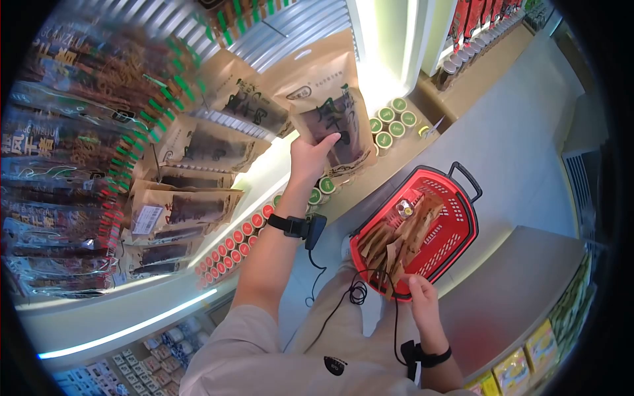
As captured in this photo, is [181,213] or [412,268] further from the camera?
[412,268]

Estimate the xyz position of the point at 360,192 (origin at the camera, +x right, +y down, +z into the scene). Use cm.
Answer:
(20.8, -0.5, 75.5)

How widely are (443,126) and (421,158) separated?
365 millimetres

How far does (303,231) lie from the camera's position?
37.9 centimetres

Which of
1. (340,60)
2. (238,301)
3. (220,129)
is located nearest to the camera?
(340,60)

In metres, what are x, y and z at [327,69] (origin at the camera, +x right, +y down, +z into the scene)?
(0.031, -0.170, 0.240)

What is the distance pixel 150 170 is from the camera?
37.4 cm

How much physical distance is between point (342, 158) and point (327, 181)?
0.17 metres

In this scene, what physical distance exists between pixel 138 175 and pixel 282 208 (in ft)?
1.12

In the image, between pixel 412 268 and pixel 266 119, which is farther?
pixel 412 268

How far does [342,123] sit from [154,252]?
2.224 feet

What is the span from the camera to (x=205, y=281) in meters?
0.82

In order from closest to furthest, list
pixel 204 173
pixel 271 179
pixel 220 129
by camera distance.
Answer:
pixel 220 129, pixel 204 173, pixel 271 179

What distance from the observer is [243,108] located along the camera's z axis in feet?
1.24

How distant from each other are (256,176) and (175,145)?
425 millimetres

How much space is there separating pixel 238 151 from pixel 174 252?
1.552 feet

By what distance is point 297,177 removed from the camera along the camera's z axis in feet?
1.20

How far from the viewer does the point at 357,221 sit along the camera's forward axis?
1108 millimetres

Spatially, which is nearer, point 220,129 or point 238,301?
point 238,301

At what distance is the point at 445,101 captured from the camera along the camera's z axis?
0.62 metres

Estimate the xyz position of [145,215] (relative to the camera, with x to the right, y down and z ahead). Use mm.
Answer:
(-338, 46, 331)

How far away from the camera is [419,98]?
64.5cm

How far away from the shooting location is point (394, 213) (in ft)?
3.27
